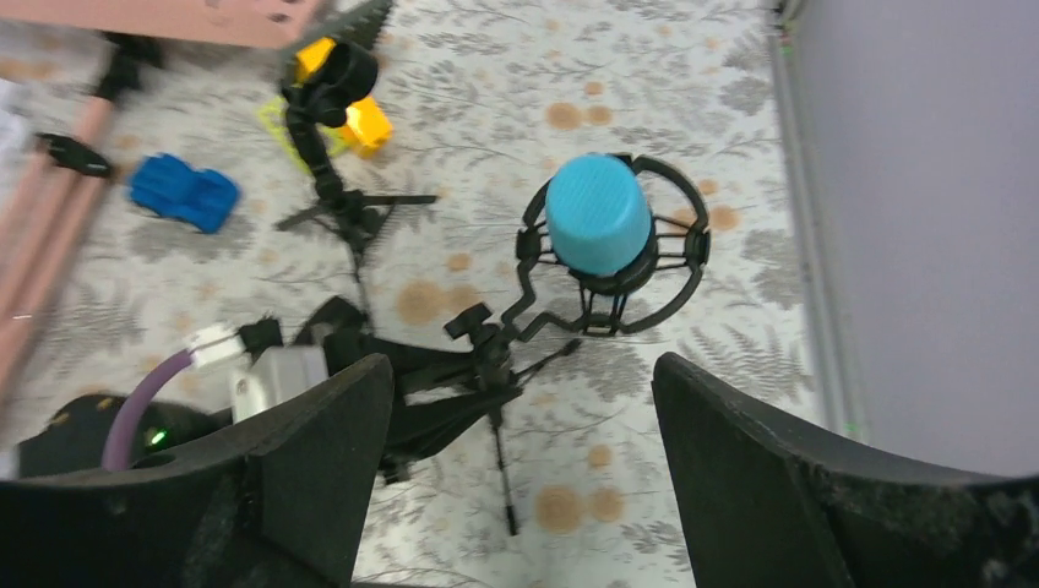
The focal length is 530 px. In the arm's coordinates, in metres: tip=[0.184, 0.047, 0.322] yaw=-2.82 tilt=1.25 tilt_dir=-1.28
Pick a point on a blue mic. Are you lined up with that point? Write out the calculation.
Blue mic: pixel (597, 214)
Spot straight below the gripper: (493, 461)
Error right in the picture ≈ 0.030 m
Error up in the picture ≈ 0.065 m
Picture right, in the arm's axes = (cos(yaw), sin(yaw)) = (cos(-2.82), sin(-2.82)) = (-0.949, -0.316)
Picture up, in the arm's axes = (-sin(yaw), cos(yaw)) = (0.316, -0.949)
Move = error right × picture right + error up × picture up = 0.030 × (-0.949, -0.316) + 0.065 × (0.316, -0.949) = (-0.008, -0.071) m
New position = tip + move = (0.184, 0.047) + (-0.008, -0.071) = (0.176, -0.024) m
Distance to move = √((-0.008)² + (-0.071)²) = 0.071 m
Lined up (within 0.02 m)? 0.071 ≥ 0.02, so no
